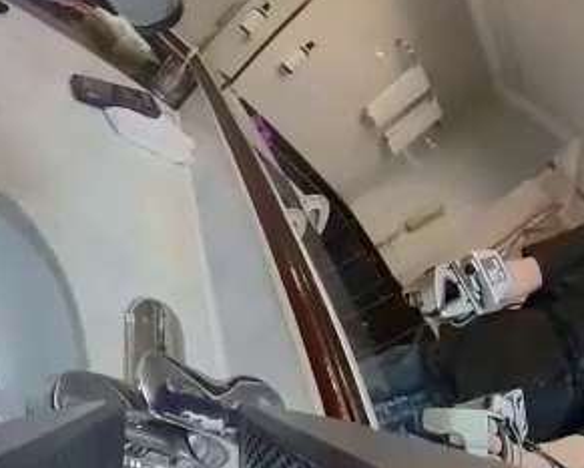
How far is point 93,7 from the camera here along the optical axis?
0.715 metres

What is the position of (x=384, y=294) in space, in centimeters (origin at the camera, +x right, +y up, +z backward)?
(57.1, -35.7, -190.3)

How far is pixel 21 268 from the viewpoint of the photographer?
0.175m

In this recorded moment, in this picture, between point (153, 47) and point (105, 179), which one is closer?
point (105, 179)

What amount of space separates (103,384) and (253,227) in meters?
0.280

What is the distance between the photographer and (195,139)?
59.3 cm

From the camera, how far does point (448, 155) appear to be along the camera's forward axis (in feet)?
5.964

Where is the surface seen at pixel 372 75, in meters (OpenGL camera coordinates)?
(0.431, 0.776, -1.490)

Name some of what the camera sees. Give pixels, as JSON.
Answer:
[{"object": "faucet handle", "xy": [179, 396]}]

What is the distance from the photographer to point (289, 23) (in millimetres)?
1208

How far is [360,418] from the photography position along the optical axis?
0.218 meters

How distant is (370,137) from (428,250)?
685 millimetres

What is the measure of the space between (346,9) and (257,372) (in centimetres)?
151.0

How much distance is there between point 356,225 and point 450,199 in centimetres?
57.3

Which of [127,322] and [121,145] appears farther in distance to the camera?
[121,145]

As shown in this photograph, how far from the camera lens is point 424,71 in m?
1.565

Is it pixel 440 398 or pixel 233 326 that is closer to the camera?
pixel 233 326

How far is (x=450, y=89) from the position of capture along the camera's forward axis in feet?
5.528
